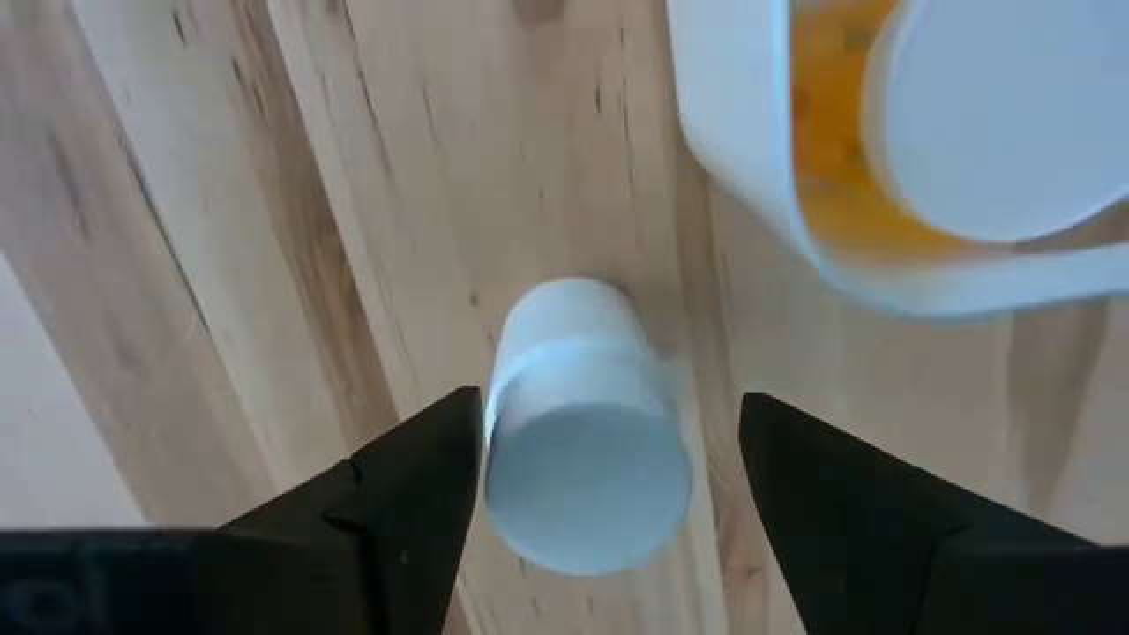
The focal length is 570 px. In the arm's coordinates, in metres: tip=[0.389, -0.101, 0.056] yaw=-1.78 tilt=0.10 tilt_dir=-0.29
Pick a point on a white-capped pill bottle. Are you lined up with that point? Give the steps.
White-capped pill bottle: pixel (583, 433)
Where the gripper would land: (621, 422)
Error right in the image ≈ -0.007 m
Error up in the image ≈ 0.006 m
Image right, in the arm's axes = (cos(yaw), sin(yaw)) = (cos(-1.78), sin(-1.78)) = (-0.208, -0.978)
Image up, in the arm's axes = (-sin(yaw), cos(yaw)) = (0.978, -0.208)
Move = error right · image right + error up · image up = -0.007 · (-0.208, -0.978) + 0.006 · (0.978, -0.208) = (0.007, 0.006) m
Goal = tip + move = (0.389, -0.101) + (0.007, 0.006) = (0.396, -0.095) m
Length of the move = √(0.007² + 0.006²) = 0.009 m
Lined up (within 0.02 m)? 0.009 < 0.02, so yes
